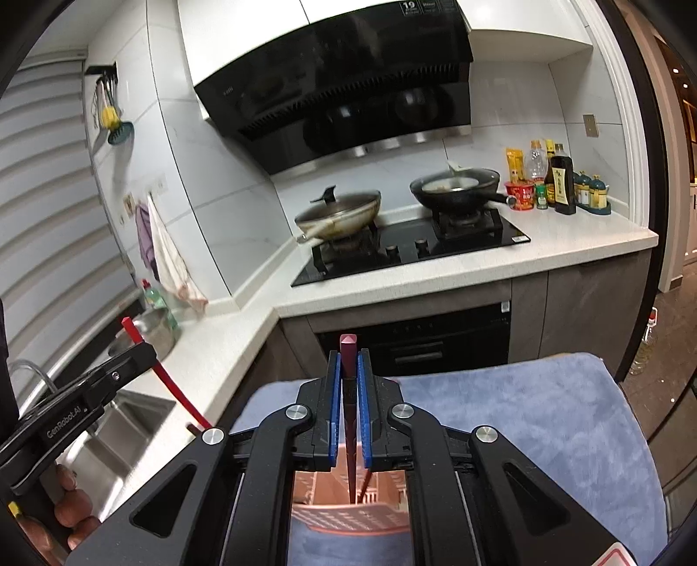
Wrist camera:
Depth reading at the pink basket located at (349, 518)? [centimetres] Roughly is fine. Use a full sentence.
The pink basket located at (349, 518) sits 19 cm from the camera.
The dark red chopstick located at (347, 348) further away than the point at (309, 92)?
No.
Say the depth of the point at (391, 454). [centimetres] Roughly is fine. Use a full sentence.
From where the picture was taken, the point at (391, 454) is about 6 cm away.
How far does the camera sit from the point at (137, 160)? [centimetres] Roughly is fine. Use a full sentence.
Along the camera's viewing axis, the point at (137, 160) is 60 cm out.
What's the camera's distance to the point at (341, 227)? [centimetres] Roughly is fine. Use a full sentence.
The camera sees the point at (341, 227) at a depth of 84 cm.
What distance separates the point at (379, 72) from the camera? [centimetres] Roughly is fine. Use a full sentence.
The distance from the camera to the point at (379, 72) comes out to 63 cm.
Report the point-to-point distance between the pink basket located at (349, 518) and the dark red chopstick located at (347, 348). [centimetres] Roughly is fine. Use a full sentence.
In the real scene, the pink basket located at (349, 518) and the dark red chopstick located at (347, 348) are separated by 21 cm, point to point.
